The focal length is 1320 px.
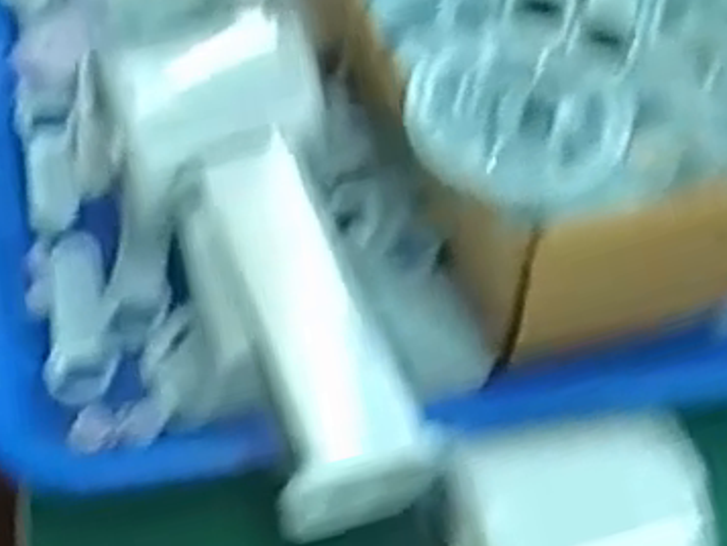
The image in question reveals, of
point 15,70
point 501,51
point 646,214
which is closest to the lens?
point 646,214

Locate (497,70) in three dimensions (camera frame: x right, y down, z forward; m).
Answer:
(0.036, -0.055, 0.358)

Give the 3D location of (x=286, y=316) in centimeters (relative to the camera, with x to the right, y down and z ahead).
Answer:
(-2.0, 1.1, 33.9)

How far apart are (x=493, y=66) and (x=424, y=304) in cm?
7.6

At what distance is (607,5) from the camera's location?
0.374m

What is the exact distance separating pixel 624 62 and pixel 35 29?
19.7 centimetres

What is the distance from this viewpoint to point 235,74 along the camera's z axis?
37.3 cm

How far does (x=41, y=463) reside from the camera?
345 mm

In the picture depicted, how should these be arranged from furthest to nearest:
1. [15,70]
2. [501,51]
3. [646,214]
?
[15,70] → [501,51] → [646,214]

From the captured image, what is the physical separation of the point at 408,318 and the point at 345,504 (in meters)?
0.074

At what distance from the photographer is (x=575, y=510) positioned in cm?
33.4

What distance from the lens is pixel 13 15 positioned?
17.32 inches

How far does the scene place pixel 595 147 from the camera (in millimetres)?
346

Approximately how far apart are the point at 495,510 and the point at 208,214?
10.9cm

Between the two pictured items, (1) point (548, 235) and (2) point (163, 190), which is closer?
(1) point (548, 235)

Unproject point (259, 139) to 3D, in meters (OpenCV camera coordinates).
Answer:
(-0.029, -0.037, 0.363)

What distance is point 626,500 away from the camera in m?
0.336

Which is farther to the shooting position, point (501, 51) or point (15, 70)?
point (15, 70)

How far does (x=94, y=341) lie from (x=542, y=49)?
153 mm

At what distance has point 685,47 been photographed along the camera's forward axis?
0.377 meters

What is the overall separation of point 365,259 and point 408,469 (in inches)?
3.35

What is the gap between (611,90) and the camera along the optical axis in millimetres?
360

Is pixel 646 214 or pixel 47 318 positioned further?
pixel 47 318
